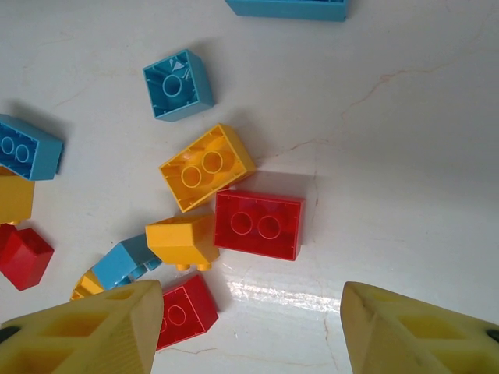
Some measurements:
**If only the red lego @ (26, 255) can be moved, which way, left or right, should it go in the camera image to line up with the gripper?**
right

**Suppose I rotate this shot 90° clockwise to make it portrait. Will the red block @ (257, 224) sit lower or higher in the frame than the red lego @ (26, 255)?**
lower

